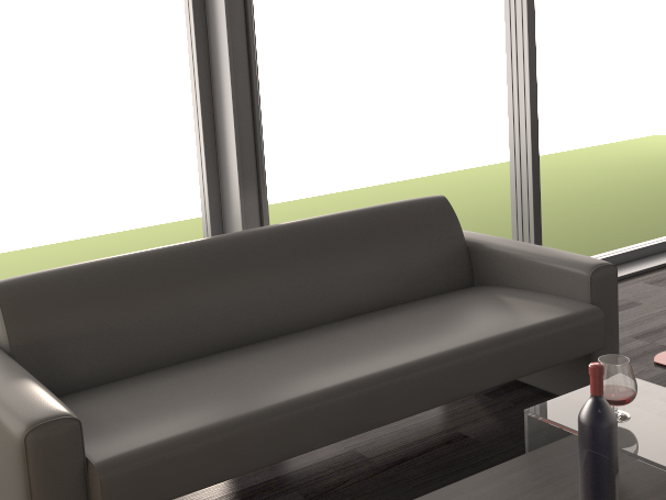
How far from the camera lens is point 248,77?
3704 mm

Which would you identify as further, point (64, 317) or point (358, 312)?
point (358, 312)

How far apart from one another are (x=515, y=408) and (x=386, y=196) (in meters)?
4.39

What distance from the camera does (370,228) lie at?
142 inches

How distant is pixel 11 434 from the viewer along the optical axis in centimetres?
236

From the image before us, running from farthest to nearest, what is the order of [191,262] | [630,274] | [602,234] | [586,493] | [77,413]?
[602,234] → [630,274] → [191,262] → [77,413] → [586,493]

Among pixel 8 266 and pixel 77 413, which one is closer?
pixel 77 413

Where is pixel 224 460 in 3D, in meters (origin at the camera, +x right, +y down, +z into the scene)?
(-0.28, 0.54, 2.54)

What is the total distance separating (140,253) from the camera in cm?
318

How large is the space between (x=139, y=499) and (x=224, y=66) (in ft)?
5.90

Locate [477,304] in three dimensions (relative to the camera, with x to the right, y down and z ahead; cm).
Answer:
(50, 19, 343)

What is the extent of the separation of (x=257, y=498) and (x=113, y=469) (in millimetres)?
760

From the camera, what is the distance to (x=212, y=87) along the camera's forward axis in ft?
12.4

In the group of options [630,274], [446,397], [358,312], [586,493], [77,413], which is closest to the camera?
[586,493]

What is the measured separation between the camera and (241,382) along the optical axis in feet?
9.24

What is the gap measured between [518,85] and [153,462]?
9.70ft

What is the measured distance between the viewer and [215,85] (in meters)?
3.74

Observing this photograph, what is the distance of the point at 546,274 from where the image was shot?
3515mm

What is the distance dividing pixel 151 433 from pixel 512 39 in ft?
9.65

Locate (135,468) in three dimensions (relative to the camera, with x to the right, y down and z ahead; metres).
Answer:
(-0.48, 0.53, 2.40)

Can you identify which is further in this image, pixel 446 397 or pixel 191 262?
pixel 191 262

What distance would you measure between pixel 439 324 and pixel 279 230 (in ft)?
2.16

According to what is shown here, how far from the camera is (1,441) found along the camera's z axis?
7.97ft
